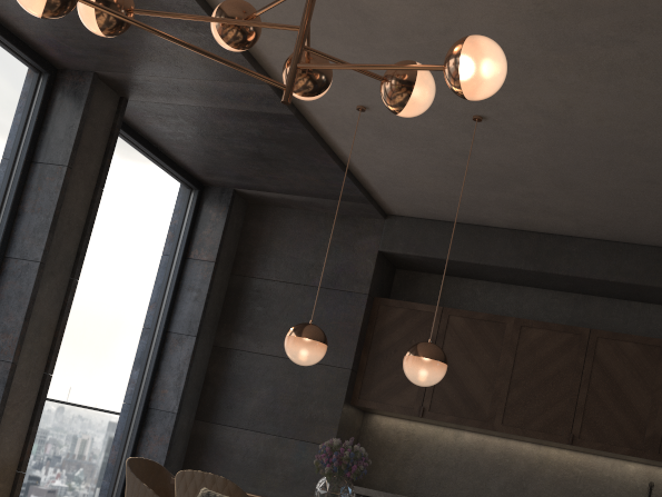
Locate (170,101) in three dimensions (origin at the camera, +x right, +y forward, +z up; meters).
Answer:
(-0.99, 6.33, 0.90)

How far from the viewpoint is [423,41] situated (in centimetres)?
484

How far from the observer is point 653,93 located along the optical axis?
4.75m

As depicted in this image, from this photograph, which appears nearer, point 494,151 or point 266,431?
point 494,151

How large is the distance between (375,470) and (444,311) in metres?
1.37

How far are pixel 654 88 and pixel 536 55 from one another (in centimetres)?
60

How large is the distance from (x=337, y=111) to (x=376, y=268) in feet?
6.44

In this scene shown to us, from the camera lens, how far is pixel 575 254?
7.08 m

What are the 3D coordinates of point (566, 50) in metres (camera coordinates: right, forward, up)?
(1.09, 4.57, 0.91)

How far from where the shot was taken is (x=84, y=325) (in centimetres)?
678

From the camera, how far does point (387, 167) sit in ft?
21.9

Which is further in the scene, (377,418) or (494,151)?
(377,418)

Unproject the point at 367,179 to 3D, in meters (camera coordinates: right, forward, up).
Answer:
(0.26, 7.02, 0.48)

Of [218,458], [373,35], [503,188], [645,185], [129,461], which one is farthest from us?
[218,458]

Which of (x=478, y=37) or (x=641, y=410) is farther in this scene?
(x=641, y=410)

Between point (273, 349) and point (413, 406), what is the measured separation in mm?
1199

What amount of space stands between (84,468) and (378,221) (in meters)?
2.85

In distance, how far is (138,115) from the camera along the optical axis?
22.0 feet

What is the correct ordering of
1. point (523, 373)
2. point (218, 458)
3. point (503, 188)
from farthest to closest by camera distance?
point (218, 458)
point (523, 373)
point (503, 188)

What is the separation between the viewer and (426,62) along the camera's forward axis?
199 inches

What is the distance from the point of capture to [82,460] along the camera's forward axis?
6.91 metres

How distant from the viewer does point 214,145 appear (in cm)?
694

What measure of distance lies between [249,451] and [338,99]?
302 cm
